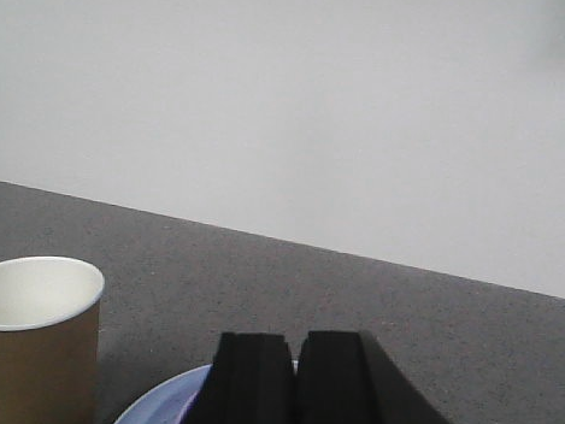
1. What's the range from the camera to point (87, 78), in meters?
0.798 m
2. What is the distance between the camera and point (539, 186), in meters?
0.639 m
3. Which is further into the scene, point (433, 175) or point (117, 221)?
point (117, 221)
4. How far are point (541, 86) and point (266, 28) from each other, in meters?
0.304 m
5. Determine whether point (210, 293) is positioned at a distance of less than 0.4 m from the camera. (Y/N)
N
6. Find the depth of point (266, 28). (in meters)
0.688 m
